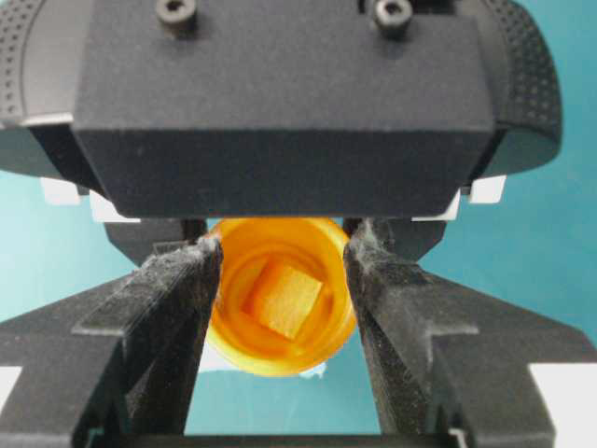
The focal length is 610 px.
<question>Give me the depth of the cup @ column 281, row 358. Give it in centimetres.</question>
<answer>~20.1 centimetres</answer>
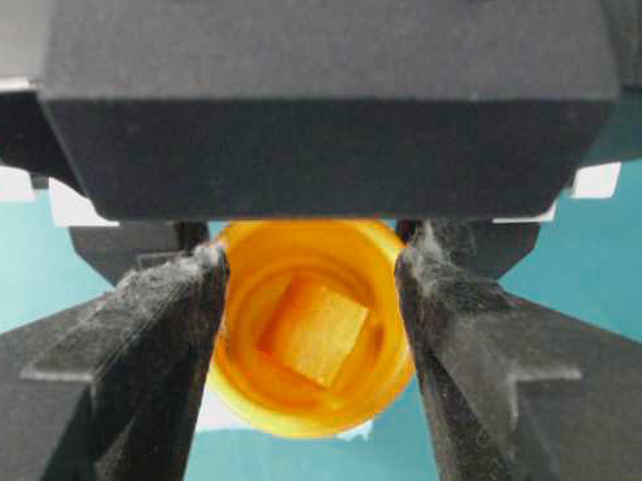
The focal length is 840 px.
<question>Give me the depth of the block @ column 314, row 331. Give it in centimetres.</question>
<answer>~21.9 centimetres</answer>
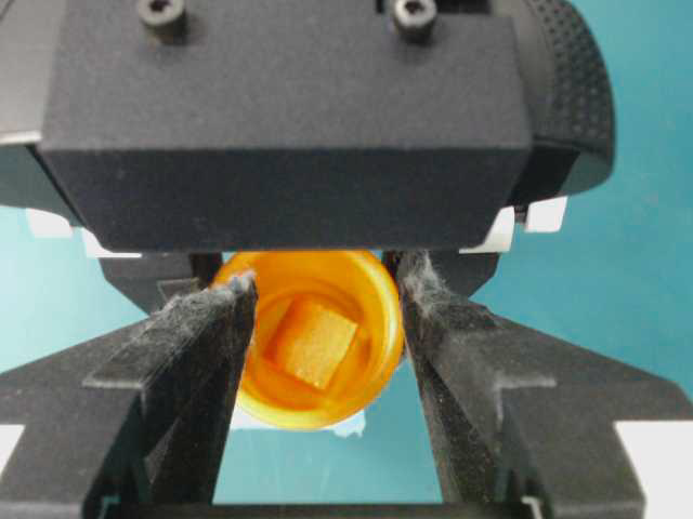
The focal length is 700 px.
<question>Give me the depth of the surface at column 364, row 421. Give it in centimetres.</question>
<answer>~31.1 centimetres</answer>
